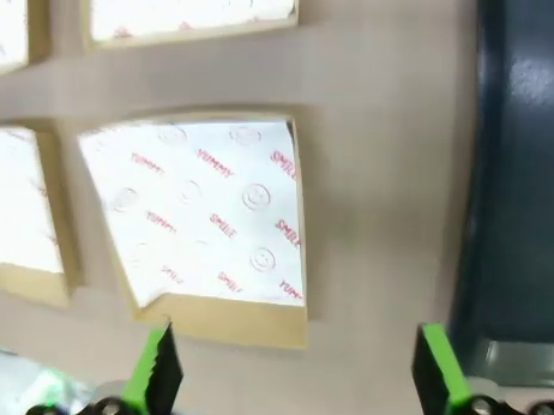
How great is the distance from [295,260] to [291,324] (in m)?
0.043

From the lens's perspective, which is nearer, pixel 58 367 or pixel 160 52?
pixel 160 52

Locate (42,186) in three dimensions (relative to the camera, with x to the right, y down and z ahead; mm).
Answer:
(-169, -16, 282)

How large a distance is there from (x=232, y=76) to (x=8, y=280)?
28.2cm

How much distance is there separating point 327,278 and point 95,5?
0.750 ft

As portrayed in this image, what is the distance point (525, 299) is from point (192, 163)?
221 mm

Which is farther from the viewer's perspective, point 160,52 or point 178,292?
point 178,292

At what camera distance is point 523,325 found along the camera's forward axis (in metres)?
0.237

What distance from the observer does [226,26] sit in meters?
0.230

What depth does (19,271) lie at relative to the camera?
1.157 ft

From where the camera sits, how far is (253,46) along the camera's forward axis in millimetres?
233

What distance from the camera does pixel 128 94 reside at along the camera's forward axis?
0.870 feet

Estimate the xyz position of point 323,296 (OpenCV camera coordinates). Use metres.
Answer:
(0.030, 0.057, 0.274)

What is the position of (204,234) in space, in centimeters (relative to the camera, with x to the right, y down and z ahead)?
(-4.8, 1.8, 28.4)

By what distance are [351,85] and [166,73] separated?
4.44 inches

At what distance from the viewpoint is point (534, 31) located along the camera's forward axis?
0.182 meters

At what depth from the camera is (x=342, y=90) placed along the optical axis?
228 millimetres

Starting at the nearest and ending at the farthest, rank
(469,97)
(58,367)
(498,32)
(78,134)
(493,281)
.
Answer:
(498,32)
(469,97)
(493,281)
(78,134)
(58,367)

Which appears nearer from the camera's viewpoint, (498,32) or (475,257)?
(498,32)

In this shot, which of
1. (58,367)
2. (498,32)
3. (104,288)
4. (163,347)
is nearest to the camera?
(163,347)

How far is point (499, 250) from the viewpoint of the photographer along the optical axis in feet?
0.741

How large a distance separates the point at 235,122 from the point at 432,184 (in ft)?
0.374

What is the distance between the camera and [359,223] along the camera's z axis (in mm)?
251
